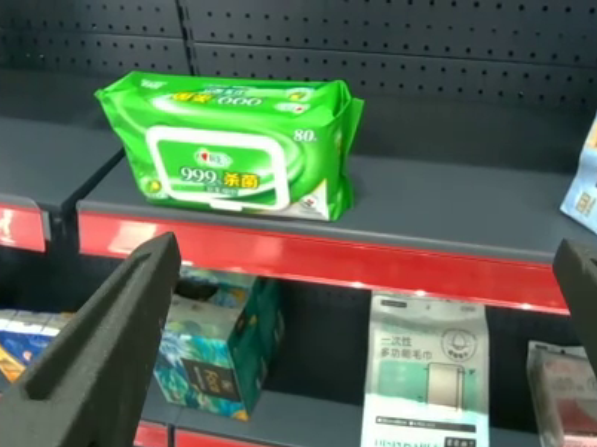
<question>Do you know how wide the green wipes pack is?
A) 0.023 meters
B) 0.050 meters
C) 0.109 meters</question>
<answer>C)</answer>
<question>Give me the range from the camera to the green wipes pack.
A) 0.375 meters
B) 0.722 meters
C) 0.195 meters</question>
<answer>A)</answer>
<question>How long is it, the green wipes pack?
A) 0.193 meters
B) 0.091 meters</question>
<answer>A)</answer>
